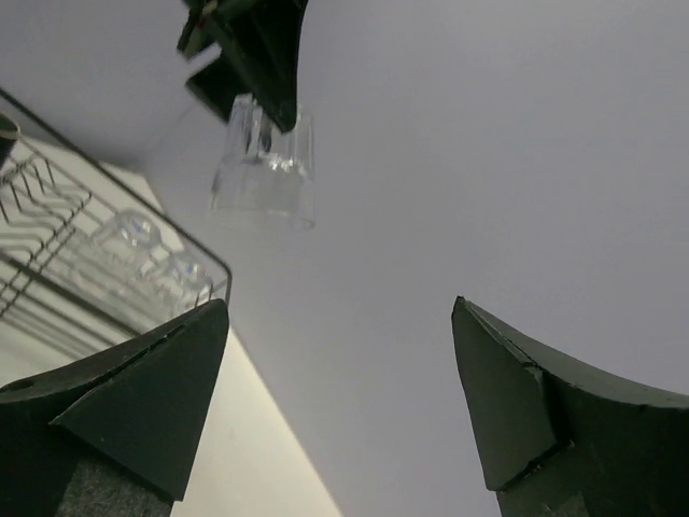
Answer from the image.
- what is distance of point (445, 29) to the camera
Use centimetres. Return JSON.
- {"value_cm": 70.0}
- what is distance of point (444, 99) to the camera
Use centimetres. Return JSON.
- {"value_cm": 69.3}
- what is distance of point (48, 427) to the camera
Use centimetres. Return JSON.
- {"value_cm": 6.4}
